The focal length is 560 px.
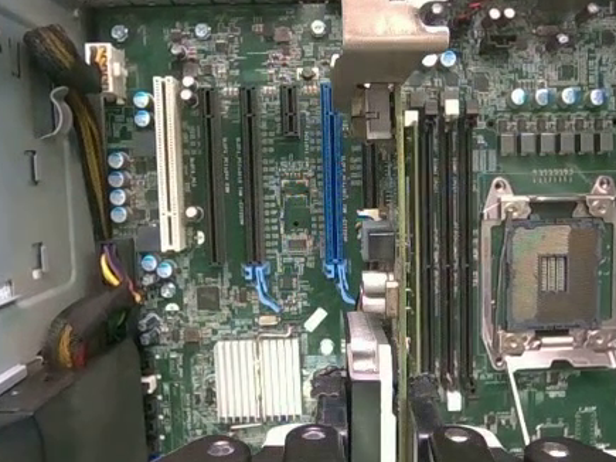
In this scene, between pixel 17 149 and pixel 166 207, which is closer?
pixel 17 149

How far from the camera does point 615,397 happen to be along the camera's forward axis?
29.4 centimetres

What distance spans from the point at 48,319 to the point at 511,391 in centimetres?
23.1

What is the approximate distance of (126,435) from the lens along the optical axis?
0.847 feet

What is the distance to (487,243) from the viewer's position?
0.941 ft

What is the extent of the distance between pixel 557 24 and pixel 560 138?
0.192 feet

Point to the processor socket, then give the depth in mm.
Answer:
(557, 275), 287 mm

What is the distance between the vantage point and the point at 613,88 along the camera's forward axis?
279 millimetres

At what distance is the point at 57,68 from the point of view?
222mm

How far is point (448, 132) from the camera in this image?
280 mm

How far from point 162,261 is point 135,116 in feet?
0.242

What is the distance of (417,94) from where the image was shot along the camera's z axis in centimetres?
28.1

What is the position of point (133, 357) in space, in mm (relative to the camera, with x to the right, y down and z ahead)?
(-84, 61, 274)

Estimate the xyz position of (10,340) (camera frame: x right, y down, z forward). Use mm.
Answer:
(-111, 41, 214)

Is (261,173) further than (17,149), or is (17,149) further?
(261,173)

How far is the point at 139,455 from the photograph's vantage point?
0.274 metres

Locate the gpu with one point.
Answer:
[371, 367]

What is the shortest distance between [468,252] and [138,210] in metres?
0.172

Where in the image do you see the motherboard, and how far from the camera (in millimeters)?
(286, 233), 291 millimeters

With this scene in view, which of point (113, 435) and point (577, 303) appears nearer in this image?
point (113, 435)
